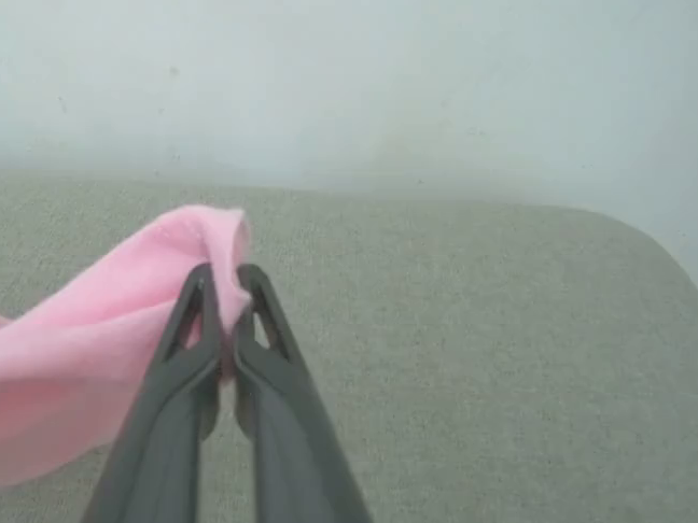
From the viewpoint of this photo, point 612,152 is 604 mm away.
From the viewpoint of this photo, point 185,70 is 484 mm away.
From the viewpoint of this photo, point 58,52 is 454 mm away.
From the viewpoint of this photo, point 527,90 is 535 mm away.
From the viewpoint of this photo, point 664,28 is 496 mm away.
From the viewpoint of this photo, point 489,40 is 490 mm away.
